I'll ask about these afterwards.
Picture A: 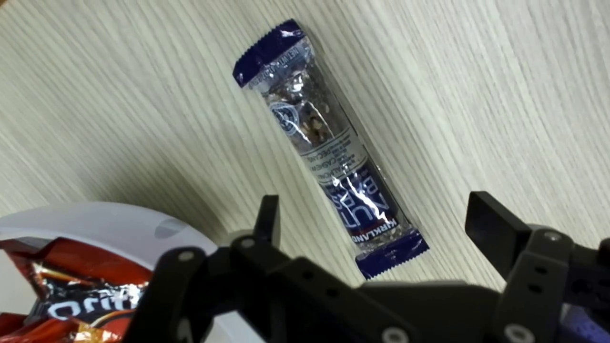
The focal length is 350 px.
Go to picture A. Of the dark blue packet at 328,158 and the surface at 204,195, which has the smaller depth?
dark blue packet at 328,158

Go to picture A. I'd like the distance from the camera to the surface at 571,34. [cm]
18

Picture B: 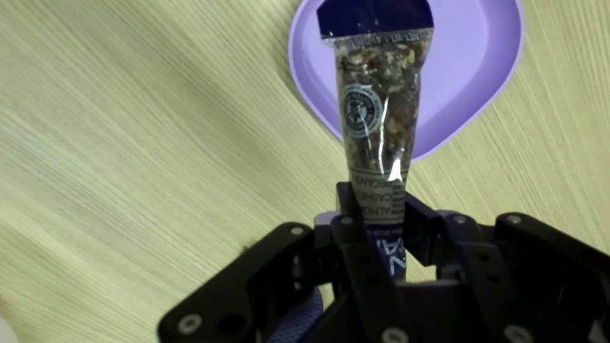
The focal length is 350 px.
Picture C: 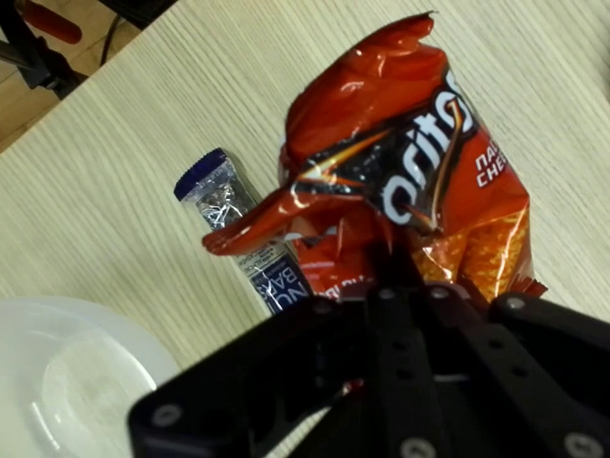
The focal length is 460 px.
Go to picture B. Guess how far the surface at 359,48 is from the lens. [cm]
12

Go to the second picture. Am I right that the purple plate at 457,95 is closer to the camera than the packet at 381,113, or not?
nope

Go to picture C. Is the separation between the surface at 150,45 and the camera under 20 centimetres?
nope

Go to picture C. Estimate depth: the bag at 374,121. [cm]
14

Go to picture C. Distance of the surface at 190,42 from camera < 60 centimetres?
yep

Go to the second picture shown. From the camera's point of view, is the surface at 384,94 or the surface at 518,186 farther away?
surface at 518,186

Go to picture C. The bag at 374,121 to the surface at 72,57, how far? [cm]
120

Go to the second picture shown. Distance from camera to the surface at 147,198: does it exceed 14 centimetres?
yep

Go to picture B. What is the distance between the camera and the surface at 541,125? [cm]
38

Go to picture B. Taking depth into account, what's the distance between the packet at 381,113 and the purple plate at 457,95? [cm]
25

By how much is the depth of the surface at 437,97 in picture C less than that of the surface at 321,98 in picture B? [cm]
17

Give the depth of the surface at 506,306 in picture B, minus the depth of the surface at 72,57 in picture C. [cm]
-104

